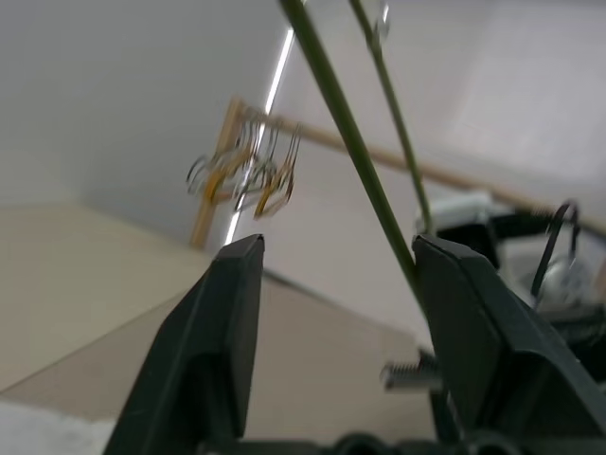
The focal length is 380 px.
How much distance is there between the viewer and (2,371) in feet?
1.061

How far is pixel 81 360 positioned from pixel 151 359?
37.7 cm

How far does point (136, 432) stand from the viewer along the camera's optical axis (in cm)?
5.4

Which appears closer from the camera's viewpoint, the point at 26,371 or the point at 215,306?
the point at 215,306

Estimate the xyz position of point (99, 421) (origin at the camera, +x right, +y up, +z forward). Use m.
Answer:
(-0.165, -0.158, 0.300)

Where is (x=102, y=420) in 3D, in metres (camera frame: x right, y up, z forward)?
(-0.164, -0.158, 0.302)

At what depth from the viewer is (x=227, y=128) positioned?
78.5cm

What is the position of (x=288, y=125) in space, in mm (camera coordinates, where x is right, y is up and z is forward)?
(-29, 213, 776)

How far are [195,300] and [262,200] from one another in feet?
2.036

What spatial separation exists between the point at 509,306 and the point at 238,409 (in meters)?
0.053

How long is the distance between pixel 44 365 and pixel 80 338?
5.6 cm

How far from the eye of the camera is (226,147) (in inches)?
31.20

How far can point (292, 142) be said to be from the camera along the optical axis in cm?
78.4

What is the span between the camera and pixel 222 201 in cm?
68.2

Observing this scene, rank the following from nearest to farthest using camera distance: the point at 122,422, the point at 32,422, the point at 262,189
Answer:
1. the point at 122,422
2. the point at 32,422
3. the point at 262,189

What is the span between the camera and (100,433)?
288mm

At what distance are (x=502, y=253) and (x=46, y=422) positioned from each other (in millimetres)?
347

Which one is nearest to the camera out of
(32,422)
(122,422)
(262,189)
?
(122,422)

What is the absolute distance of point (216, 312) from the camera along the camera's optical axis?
65 mm

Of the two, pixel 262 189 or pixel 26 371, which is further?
pixel 262 189

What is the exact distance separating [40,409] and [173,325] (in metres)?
0.323

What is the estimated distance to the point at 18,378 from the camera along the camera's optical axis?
32.0 cm
